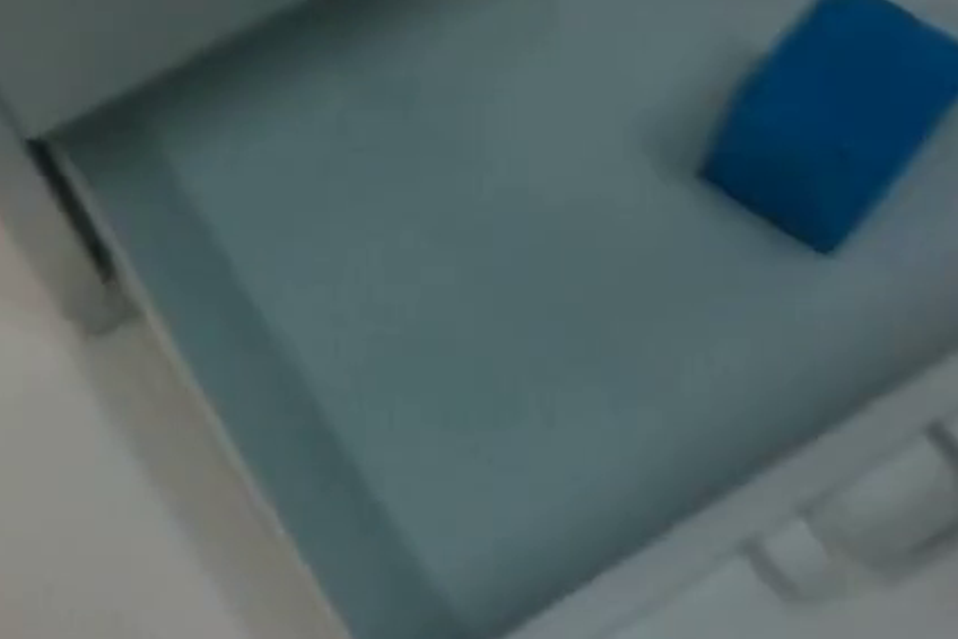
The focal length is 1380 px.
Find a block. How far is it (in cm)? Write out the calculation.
Location: (841, 109)
Edge pixels: (766, 58), (905, 167)
Span in pixels = sqrt((905 - 766)^2 + (167 - 58)^2) = 177 px
Physical span ≈ 4.9 cm
Distance = focal length * physical span / span in pixels = 1380 * 4.9 / 177 = 38.2 cm
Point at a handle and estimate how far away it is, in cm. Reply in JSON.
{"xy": [907, 504], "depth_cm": 39.1}
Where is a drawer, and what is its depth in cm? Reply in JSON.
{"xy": [260, 418], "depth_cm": 40.3}
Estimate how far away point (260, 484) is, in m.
0.396
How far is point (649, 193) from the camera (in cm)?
43.4
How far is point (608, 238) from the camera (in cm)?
42.7
